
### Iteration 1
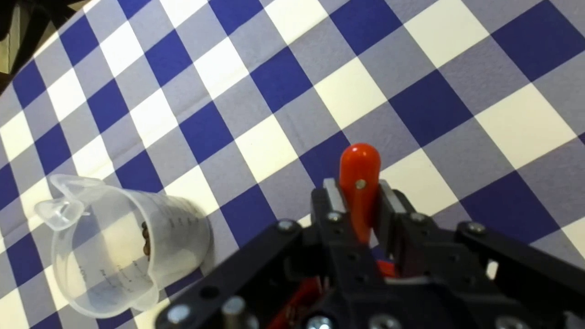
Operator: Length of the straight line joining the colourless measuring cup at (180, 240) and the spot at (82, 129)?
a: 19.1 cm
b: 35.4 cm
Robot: a: 19.1 cm

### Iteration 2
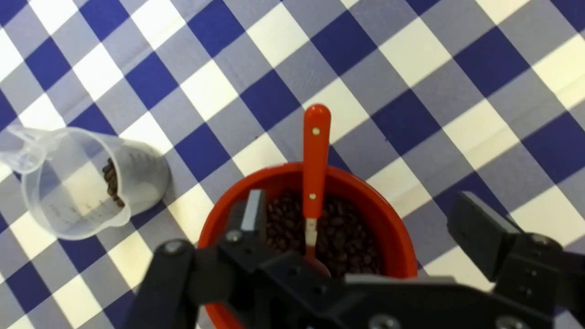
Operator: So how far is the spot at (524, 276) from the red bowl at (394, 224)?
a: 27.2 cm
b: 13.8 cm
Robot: b: 13.8 cm
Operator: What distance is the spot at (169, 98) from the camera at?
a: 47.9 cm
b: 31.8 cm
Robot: b: 31.8 cm
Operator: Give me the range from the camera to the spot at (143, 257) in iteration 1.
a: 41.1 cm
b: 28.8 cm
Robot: b: 28.8 cm
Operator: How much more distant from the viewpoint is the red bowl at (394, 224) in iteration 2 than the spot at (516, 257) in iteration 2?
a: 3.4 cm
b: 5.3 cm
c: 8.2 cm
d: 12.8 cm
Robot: d: 12.8 cm
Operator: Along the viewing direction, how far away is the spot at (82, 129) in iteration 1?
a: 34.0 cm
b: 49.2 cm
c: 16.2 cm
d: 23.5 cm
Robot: a: 34.0 cm
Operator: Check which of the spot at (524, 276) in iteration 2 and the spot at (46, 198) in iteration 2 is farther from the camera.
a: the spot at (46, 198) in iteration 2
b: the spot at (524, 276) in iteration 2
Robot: a: the spot at (46, 198) in iteration 2
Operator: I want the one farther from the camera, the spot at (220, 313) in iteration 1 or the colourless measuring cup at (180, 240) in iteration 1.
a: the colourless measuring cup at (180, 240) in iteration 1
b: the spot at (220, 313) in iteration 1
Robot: a: the colourless measuring cup at (180, 240) in iteration 1
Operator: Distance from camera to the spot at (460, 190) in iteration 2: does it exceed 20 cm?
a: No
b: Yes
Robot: b: Yes
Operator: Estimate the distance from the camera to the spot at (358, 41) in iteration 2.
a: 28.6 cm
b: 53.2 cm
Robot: a: 28.6 cm
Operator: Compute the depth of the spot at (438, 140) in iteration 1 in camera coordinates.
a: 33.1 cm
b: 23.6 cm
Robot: b: 23.6 cm
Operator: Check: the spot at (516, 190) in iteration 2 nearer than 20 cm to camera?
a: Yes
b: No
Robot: b: No
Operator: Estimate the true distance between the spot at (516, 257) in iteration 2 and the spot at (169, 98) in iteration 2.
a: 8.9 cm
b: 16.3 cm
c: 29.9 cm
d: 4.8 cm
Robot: c: 29.9 cm
